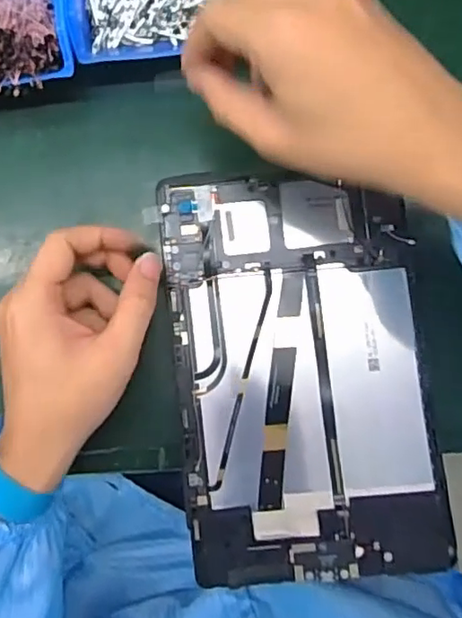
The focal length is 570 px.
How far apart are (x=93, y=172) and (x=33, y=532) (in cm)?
22.5

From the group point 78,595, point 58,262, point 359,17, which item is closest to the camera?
point 359,17

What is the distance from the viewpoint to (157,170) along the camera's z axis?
0.380 meters

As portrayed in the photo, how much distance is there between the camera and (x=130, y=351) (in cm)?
31.6

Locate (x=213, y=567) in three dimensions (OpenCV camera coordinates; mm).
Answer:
(-12, 148, 355)

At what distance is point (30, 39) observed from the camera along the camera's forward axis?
0.328m

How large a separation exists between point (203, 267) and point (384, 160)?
14.3 cm

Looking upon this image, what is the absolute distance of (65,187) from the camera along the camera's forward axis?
0.381 m

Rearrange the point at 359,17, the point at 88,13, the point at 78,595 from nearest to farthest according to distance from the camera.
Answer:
the point at 359,17
the point at 88,13
the point at 78,595

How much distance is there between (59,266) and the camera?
302 millimetres

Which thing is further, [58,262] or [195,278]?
[195,278]

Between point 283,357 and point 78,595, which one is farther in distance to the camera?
point 78,595

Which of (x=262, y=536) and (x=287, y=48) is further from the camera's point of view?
(x=262, y=536)

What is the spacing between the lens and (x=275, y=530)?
14.03 inches

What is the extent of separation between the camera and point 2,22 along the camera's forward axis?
1.075 ft

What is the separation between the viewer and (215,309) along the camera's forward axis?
35.4cm

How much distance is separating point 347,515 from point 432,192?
0.204 meters

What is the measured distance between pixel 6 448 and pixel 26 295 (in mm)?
86

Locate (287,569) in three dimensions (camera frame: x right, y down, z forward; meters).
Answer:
(0.031, 0.147, 0.356)

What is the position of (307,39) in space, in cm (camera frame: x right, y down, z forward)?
(3.1, -11.1, 22.4)

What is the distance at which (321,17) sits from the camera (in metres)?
0.222

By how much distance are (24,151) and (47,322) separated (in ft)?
0.483

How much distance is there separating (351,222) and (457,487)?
864mm
